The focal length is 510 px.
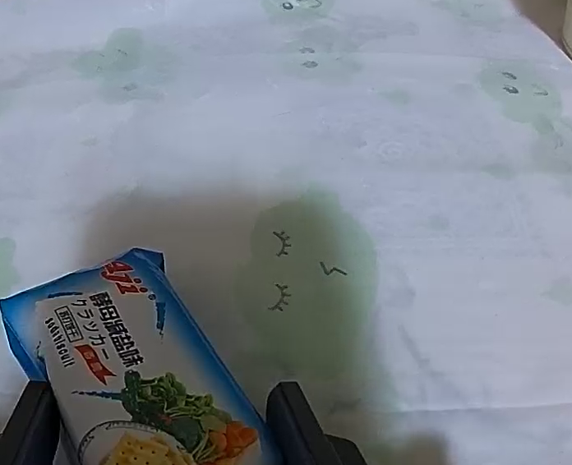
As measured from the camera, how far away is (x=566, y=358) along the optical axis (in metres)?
0.13

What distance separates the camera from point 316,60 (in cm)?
24.8

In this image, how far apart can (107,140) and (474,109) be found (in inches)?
6.59

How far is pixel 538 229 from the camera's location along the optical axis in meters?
0.17

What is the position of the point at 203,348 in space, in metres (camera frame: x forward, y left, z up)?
(0.119, 0.020, -0.028)

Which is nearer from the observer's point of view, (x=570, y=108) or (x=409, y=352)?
(x=409, y=352)

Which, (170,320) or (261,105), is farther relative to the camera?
(261,105)

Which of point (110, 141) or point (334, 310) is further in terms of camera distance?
point (110, 141)

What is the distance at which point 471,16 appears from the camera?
0.28 meters

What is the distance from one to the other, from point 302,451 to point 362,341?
5.4 cm

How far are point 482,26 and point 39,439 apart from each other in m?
0.31

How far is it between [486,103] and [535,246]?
8.5cm

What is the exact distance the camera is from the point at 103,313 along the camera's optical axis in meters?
0.12

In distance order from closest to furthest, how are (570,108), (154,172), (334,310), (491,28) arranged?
(334,310) → (154,172) → (570,108) → (491,28)

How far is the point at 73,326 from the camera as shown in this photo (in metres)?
0.12

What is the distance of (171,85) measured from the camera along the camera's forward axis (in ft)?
0.79

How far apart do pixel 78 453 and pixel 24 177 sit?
0.489 ft

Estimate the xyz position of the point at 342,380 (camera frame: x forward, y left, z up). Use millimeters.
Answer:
(133, -16, -39)

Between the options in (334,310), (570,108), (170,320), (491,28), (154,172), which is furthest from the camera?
(491,28)

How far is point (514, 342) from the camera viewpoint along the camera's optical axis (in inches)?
5.42

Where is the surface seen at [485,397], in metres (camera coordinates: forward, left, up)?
(0.127, -0.057, -0.043)

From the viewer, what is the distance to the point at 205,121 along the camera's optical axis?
0.22 m

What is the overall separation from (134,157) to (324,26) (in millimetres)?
142
